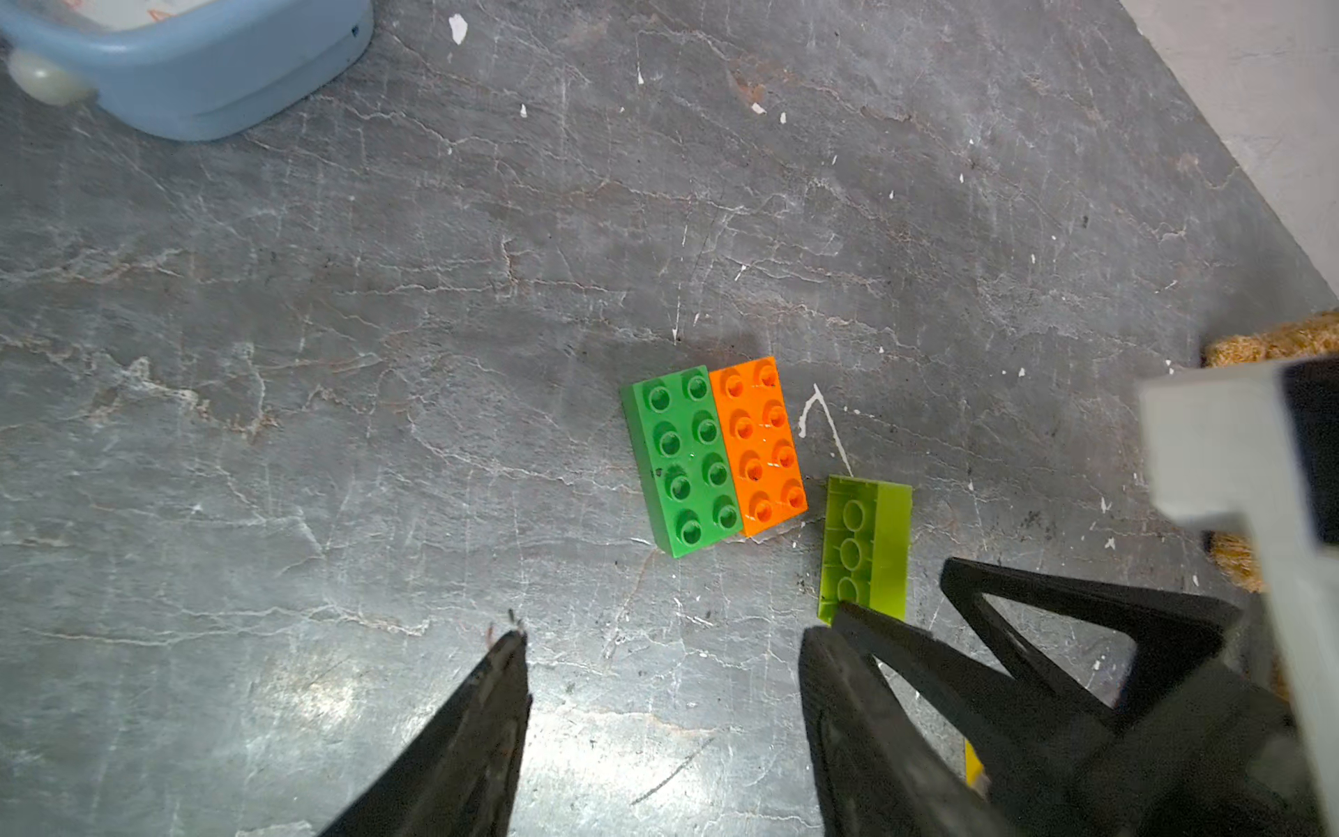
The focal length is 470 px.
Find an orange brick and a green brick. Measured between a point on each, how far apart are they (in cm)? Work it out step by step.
Orange brick: pixel (746, 388), depth: about 19.0 cm
Green brick: pixel (667, 405), depth: about 17.4 cm
Difference across the image: about 3.3 cm
Depth difference = 19.0 - 17.4 = 1.6 cm
Straight-line distance = sqrt(difference across the image^2 + depth difference^2) = sqrt(3.3^2 + 1.6^2) = 3.7 cm
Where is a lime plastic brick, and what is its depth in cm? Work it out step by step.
Position in the image: (867, 530)
Edge pixels: (823, 548), (907, 555)
Size in the image = sqrt((907 - 823)^2 + (555 - 548)^2) = 84 px
Real size: about 3.6 cm
Distance = focal length * real size / size in the image = 470 * 3.6 / 84 = 20.1 cm
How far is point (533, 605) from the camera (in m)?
0.174
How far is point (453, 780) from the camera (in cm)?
7.0
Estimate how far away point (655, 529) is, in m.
0.189
